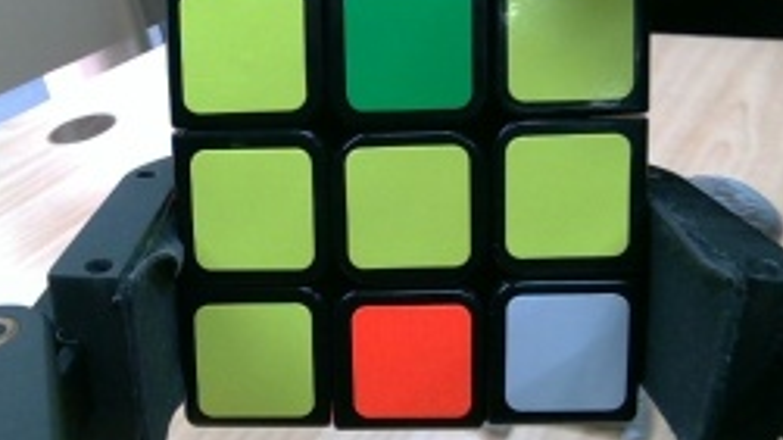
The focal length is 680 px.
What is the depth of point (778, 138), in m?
0.332
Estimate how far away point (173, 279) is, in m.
0.087
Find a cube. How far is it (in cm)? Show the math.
Pixel: (410, 195)
Edge pixels: (177, 203), (645, 186)
Size in the image = sqrt((645 - 177)^2 + (203 - 186)^2) = 468 px
Actual size ≈ 5.9 cm
Distance from the camera = focal length * actual size / size in the image = 680 * 5.9 / 468 = 8.6 cm
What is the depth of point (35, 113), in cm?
52.6
